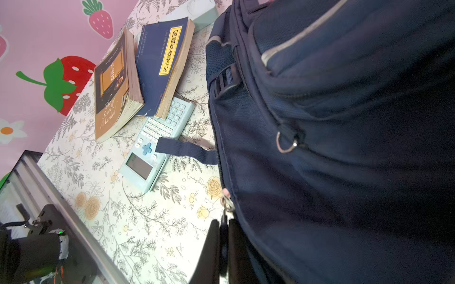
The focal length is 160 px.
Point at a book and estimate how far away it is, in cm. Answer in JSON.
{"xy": [165, 42], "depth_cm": 32.0}
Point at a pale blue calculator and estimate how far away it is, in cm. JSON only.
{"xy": [144, 163], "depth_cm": 27.7}
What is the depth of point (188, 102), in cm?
30.5
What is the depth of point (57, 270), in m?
0.27
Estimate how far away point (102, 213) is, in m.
0.30
